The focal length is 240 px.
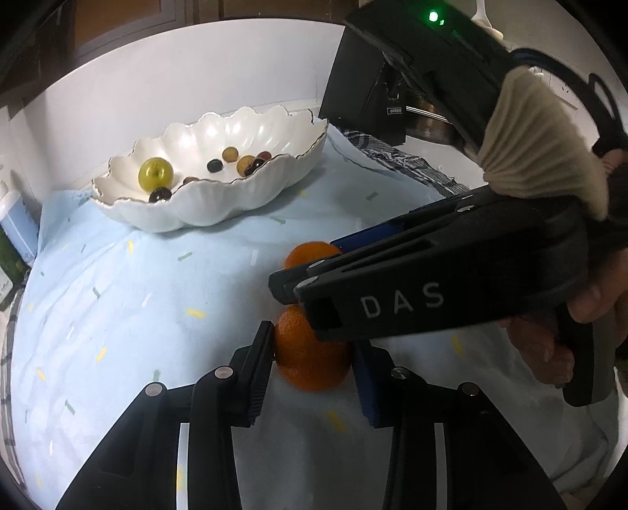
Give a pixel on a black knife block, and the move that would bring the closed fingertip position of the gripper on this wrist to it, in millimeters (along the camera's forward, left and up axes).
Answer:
(365,90), offset (174, -87, 316)

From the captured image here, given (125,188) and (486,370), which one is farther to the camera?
(125,188)

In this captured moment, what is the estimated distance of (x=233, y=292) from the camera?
0.541 feet

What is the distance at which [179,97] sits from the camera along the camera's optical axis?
0.907 feet

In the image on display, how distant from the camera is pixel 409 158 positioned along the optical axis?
1.065 feet

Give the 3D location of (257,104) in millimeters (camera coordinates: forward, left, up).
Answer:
(369, 100, 304)

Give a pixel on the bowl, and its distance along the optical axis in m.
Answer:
(196, 212), 0.165 m

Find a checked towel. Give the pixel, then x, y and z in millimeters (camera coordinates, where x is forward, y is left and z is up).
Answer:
(404,165), at (316, -138, 150)

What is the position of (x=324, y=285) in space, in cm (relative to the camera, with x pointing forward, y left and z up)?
(6.5, -0.3, -0.5)

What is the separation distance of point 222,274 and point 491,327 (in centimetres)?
21.0

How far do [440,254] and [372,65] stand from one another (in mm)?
379

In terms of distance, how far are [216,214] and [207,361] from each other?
0.364 ft

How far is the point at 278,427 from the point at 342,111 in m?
0.459

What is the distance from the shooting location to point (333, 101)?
0.371 meters

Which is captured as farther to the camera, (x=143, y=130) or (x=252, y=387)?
(x=143, y=130)

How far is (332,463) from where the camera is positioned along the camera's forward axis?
0.300 ft

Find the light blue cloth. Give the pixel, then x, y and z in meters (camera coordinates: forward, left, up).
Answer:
(118, 314), at (0.146, 0.156, -0.039)

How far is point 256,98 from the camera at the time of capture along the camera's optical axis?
358mm

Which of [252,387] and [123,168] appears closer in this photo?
[252,387]

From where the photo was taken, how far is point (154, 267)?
180 mm

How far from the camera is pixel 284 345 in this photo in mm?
103
